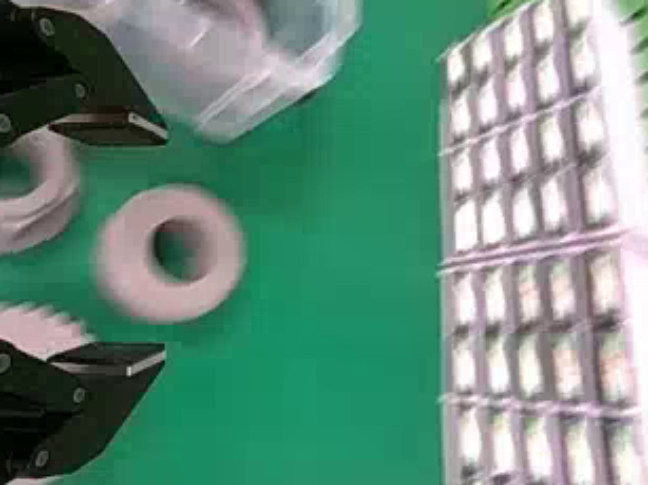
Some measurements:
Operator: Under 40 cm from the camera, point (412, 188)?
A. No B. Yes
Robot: A.
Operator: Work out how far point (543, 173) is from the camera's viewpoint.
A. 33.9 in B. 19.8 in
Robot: B.
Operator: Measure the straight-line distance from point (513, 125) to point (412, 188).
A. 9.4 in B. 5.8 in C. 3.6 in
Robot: B.
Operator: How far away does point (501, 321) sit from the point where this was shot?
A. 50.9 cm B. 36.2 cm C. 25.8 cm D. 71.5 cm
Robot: A.
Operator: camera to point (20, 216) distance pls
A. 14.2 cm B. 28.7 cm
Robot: B.
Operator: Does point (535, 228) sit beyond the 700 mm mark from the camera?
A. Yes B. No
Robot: B.
